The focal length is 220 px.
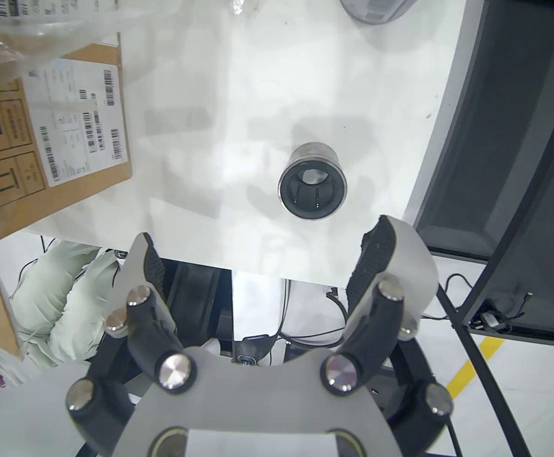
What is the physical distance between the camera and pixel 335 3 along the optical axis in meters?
0.155

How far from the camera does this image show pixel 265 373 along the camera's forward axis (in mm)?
59

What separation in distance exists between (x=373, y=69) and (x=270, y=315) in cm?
67.3

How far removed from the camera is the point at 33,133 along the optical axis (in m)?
0.143

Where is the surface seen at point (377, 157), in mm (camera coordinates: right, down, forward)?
(94, -66, 205)

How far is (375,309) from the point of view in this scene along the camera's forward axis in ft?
0.244

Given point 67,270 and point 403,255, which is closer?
point 403,255

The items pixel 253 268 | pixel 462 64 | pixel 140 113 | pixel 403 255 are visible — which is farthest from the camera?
pixel 462 64

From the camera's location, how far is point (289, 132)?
0.687ft

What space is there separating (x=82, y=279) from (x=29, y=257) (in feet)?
4.098

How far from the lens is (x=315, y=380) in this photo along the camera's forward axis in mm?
58

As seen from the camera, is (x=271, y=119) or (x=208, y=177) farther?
(x=208, y=177)

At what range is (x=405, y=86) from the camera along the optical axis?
17.3cm

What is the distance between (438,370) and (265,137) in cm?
157.6

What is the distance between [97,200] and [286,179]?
299 mm

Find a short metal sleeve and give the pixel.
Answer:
[311, 180]

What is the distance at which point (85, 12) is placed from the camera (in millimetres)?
151

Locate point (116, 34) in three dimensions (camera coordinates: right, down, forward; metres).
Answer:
(-0.159, -0.191, 0.187)
